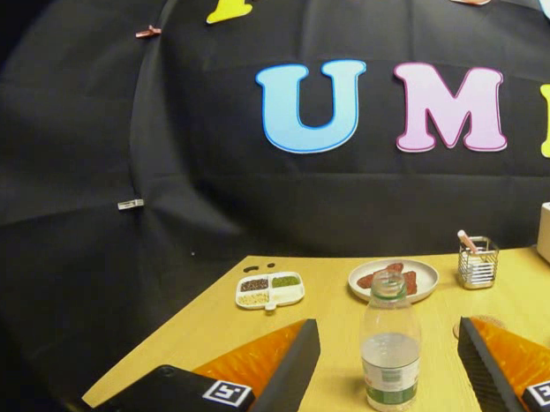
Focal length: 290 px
Between the bottle located at (390,353) and point (265,287), the one that comes first in depth is the bottle located at (390,353).
The depth of point (324,76) is 72.7 cm.
Seen from the camera, of point (517,243) and point (242,374) the further one is point (517,243).
The Euclidean distance from point (440,213) to the bottle located at (390,353) measures 61.8 cm.
When point (410,327) and point (244,41) are compared by distance to the camera, the closer is point (410,327).
The range from the camera to point (440,213) is 70.1 cm.
